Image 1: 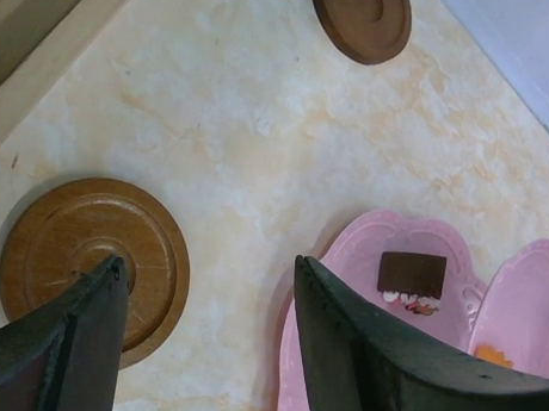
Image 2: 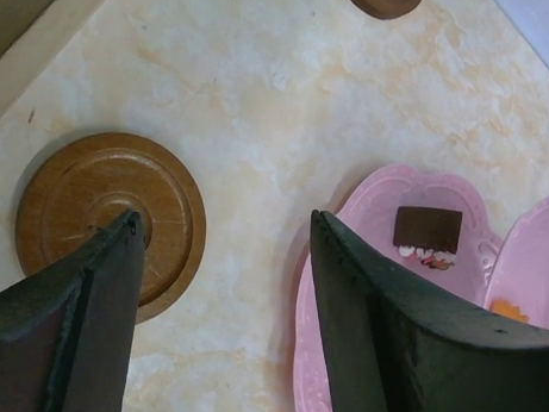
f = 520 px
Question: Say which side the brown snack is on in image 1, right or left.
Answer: right

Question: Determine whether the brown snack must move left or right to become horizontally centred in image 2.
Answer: left

